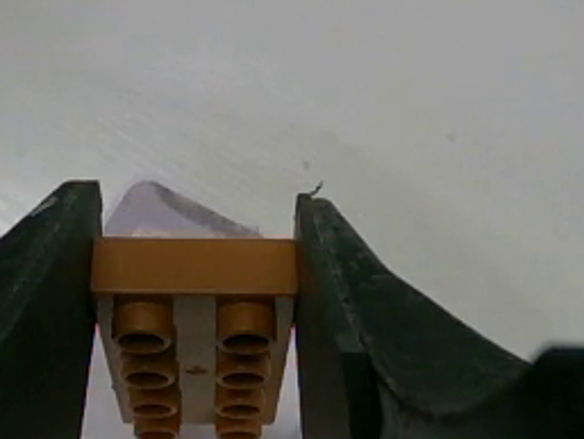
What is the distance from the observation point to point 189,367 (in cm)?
15.5

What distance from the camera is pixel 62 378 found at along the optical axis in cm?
11.5

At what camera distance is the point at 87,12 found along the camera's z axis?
0.368 meters

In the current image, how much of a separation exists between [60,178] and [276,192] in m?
0.087

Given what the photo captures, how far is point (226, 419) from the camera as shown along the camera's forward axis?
0.573ft

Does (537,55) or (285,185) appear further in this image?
(537,55)

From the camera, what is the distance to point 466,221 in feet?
1.249

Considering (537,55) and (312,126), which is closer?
(312,126)

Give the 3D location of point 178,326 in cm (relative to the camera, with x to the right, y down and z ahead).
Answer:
(-1.8, 1.7, 14.4)

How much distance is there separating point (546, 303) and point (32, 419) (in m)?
0.312

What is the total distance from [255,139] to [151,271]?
0.238 meters

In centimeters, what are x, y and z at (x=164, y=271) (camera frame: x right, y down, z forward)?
(-2.0, 0.8, 13.7)

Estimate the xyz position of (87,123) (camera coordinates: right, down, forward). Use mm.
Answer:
(-84, -39, 359)

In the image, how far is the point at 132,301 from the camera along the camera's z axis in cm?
13.8

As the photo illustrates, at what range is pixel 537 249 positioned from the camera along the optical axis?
384 mm

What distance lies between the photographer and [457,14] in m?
0.398

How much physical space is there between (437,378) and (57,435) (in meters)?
0.057

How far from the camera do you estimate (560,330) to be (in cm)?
37.9

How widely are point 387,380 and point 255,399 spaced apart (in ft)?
0.301
